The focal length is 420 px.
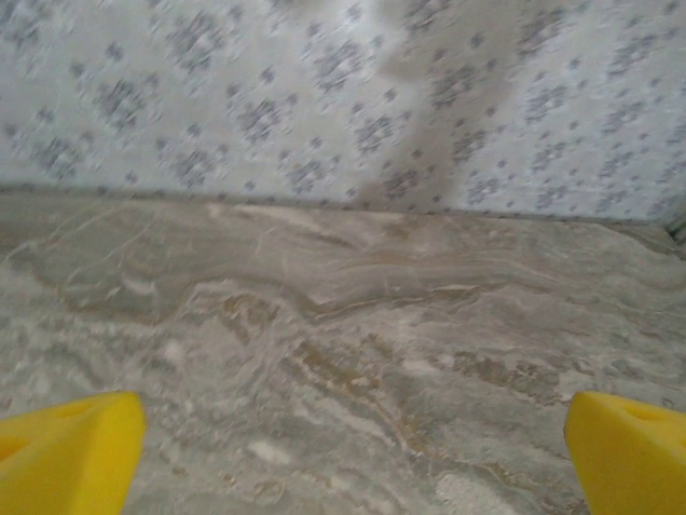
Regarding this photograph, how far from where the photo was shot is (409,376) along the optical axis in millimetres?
390

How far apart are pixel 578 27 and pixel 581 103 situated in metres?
0.095

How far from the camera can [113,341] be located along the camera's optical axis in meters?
0.336

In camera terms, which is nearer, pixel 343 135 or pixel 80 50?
pixel 80 50

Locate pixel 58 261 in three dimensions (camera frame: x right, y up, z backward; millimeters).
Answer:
(-243, -4, -362)

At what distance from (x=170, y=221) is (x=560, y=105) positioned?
0.426 m

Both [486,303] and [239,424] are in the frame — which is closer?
[239,424]

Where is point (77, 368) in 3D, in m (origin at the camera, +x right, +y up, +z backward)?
(-0.199, -0.083, -0.316)

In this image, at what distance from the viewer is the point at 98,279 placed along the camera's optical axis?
1.190 ft

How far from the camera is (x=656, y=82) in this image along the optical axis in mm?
450

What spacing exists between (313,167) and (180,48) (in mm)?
172

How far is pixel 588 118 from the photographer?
473 mm

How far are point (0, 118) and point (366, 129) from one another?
1.031ft

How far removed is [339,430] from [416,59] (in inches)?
12.83

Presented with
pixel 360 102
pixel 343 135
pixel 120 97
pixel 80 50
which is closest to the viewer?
pixel 80 50

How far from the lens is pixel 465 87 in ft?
1.344

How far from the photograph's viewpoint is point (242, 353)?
0.359 m

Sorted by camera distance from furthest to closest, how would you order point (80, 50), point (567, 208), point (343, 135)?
1. point (567, 208)
2. point (343, 135)
3. point (80, 50)

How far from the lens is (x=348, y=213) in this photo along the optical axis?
19.52 inches

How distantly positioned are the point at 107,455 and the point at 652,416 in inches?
4.05

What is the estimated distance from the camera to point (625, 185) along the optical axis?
1.947 feet

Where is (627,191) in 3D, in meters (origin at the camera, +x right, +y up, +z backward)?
(0.415, 0.096, -0.607)

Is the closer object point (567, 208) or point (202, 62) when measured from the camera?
point (202, 62)
